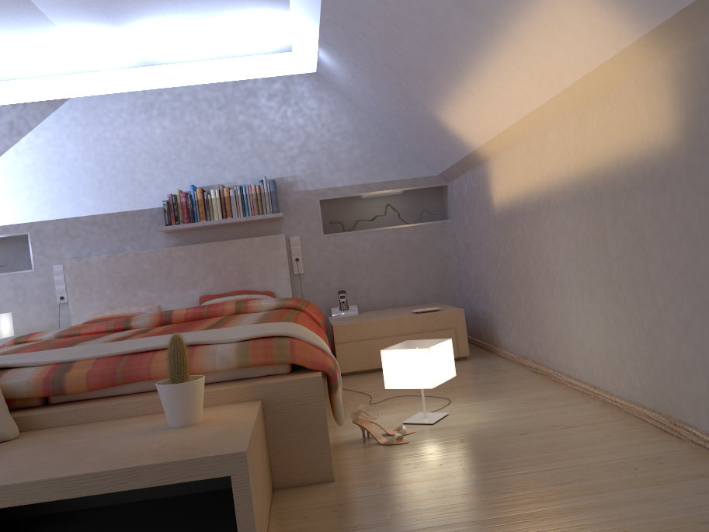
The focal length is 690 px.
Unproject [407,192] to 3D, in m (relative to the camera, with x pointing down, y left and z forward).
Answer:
(-0.61, -0.43, 5.68)

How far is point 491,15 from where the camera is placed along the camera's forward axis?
2711mm

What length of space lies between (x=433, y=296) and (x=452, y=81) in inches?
86.3

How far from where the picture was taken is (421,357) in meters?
2.85

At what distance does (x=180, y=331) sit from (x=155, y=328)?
22.6 inches

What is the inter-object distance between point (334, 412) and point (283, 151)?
3.27 m

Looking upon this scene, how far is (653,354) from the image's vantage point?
2473 millimetres

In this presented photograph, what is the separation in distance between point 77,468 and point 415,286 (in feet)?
12.8

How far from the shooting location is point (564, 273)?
3.22 meters

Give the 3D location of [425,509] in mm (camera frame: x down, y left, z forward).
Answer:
(692, -203, 1951)

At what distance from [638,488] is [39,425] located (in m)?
1.85

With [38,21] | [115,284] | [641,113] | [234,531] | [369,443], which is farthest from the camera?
[115,284]

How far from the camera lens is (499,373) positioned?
3866 millimetres

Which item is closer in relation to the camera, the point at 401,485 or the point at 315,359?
the point at 401,485

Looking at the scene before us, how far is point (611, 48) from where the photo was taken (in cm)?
233

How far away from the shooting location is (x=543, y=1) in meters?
2.38

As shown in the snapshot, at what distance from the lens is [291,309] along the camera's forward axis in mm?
4197

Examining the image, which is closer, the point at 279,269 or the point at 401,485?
the point at 401,485

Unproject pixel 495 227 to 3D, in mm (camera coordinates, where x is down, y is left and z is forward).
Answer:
(-233, -868, 4242)

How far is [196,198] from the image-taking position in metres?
5.06

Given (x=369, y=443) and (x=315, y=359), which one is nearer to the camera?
(x=315, y=359)

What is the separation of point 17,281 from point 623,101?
14.6 feet

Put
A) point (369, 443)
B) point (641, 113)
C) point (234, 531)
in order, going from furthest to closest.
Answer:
point (369, 443)
point (641, 113)
point (234, 531)
